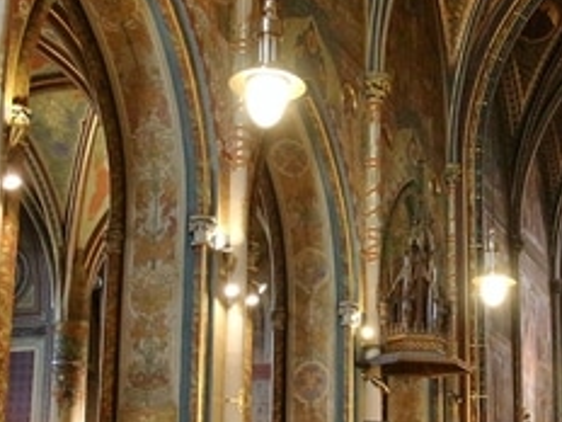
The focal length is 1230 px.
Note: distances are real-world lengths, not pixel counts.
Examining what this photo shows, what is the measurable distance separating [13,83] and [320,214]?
24.8 feet

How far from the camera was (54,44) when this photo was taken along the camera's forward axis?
18304 mm

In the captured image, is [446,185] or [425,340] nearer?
[425,340]

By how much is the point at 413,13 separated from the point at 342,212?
5528 mm

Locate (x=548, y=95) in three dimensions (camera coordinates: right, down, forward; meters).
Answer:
(6.04, -2.61, 27.48)

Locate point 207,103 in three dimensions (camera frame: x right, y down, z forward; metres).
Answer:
(-0.80, -1.19, 13.85)

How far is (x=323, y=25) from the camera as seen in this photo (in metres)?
17.3

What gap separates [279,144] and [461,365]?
13.4ft

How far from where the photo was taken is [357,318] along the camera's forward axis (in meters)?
17.3

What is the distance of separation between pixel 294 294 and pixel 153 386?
4.71 m

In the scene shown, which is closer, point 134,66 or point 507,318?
point 134,66

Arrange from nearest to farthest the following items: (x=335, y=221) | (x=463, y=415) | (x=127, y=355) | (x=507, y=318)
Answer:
1. (x=127, y=355)
2. (x=335, y=221)
3. (x=463, y=415)
4. (x=507, y=318)

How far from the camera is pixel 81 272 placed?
78.8 ft

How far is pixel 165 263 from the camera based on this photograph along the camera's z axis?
13.6m

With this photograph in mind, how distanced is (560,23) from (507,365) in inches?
294

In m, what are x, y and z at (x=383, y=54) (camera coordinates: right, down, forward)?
(1.58, -2.39, 18.87)

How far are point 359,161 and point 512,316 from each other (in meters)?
9.83

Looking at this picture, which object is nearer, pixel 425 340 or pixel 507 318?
pixel 425 340

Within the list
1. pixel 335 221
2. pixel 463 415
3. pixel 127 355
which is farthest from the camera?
pixel 463 415

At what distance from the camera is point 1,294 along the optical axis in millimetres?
10238

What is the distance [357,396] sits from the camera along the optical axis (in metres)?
17.2

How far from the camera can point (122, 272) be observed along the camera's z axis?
1382 cm

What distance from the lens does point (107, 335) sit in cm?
1363
